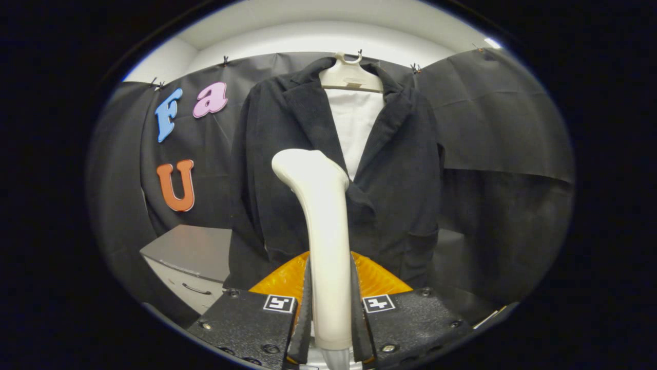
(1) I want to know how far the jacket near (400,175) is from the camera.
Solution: about 10.9 inches
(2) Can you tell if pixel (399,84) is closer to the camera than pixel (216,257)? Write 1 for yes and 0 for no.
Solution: 1
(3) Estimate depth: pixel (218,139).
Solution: about 23.1 inches
